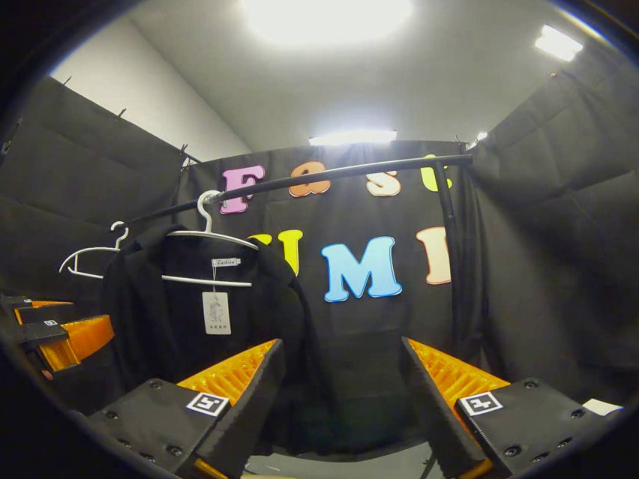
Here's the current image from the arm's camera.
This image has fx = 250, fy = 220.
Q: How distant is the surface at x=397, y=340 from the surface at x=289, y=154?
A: 1.3 m.
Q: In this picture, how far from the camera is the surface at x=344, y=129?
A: 2.9 m.
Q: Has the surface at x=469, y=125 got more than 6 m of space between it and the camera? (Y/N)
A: N.
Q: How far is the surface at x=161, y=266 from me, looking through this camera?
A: 0.4 m.
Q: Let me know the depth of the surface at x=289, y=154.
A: 1.4 m.
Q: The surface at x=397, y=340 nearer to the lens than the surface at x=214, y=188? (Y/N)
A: Y.
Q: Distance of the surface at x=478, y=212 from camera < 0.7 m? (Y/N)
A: N.
